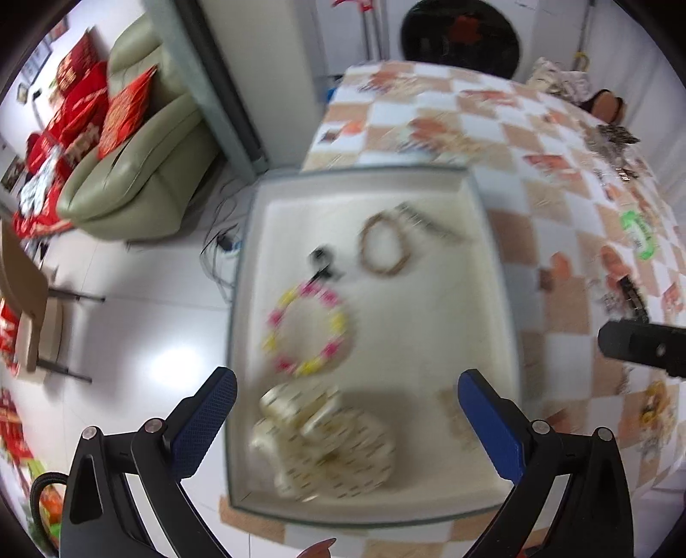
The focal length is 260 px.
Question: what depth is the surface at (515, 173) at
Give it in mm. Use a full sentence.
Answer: The distance from the camera to the surface at (515, 173) is 253 millimeters.

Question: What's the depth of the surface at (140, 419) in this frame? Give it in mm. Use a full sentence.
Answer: The surface at (140, 419) lies at roughly 745 millimeters from the camera.

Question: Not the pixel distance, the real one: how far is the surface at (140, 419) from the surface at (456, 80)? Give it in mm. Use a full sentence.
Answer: Measured in 3D, the distance from the surface at (140, 419) to the surface at (456, 80) is 1438 millimeters.

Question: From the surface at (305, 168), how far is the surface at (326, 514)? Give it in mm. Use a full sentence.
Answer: The straight-line distance between the surface at (305, 168) and the surface at (326, 514) is 338 millimeters.

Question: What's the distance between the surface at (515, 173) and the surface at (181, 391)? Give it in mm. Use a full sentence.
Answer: The actual distance between the surface at (515, 173) and the surface at (181, 391) is close to 1083 millimeters.

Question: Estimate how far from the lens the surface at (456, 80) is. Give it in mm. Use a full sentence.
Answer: The camera sees the surface at (456, 80) at a depth of 335 millimeters.

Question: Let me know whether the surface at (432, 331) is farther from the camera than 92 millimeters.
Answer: Yes

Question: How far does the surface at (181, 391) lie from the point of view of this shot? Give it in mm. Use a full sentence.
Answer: The surface at (181, 391) lies at roughly 775 millimeters from the camera.

